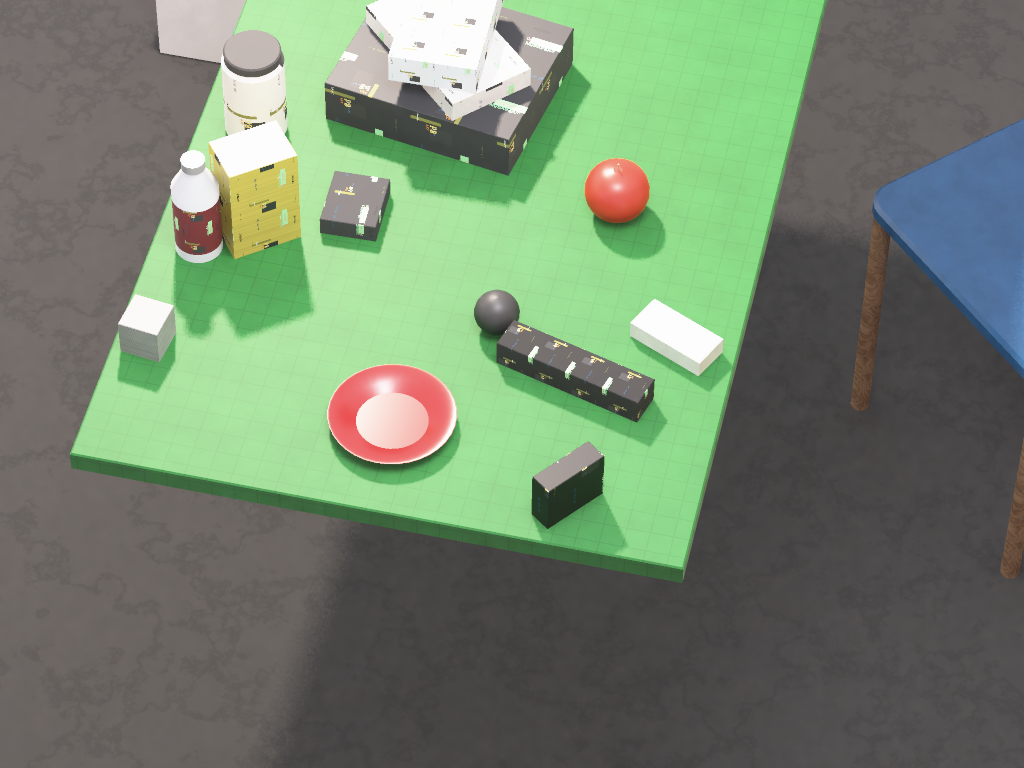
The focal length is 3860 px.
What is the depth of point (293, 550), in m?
5.734
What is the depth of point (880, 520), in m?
5.783
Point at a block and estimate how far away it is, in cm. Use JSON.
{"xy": [147, 328], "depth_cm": 470.3}
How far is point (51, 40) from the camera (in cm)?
641.2
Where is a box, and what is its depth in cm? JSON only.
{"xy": [257, 188], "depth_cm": 476.7}
